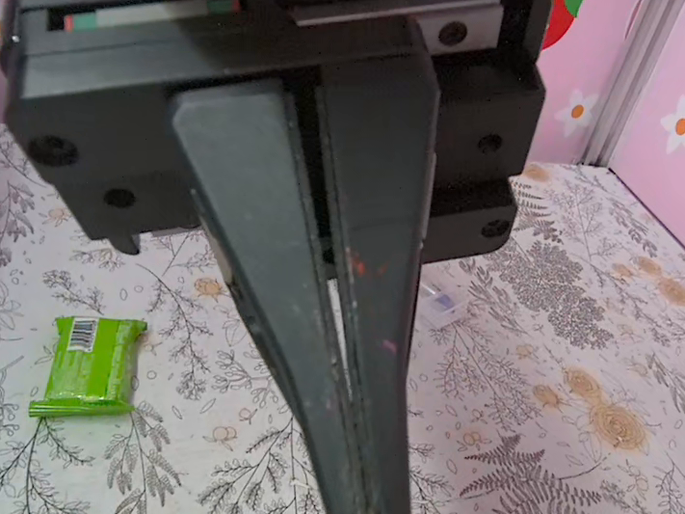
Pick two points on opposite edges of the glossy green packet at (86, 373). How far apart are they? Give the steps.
Real size ~ 6.2 cm
Edge pixels: (79, 415), (96, 317)
Size in pixels = sqrt((96 - 79)**2 + (415 - 317)**2) = 99 px
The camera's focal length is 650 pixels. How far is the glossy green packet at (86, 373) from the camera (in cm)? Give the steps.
Distance = focal length * real size / size in pixels = 650 * 6.2 / 99 = 40.7 cm
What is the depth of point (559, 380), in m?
0.51
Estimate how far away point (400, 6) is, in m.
0.12
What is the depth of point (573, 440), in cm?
46.6
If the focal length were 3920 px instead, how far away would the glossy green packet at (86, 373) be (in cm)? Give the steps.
Distance = focal length * real size / size in pixels = 3920 * 6.2 / 99 = 245.5 cm
